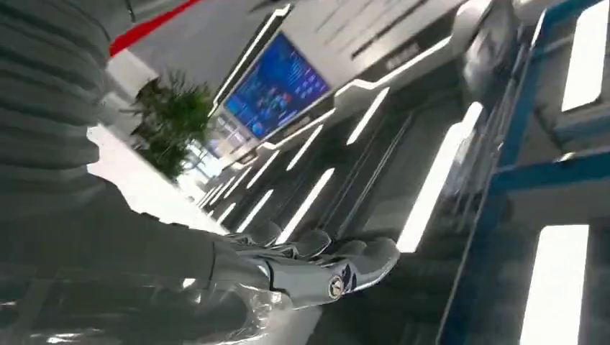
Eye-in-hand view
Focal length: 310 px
- the spot at x=206, y=101 depth (from camera) (cm): 266
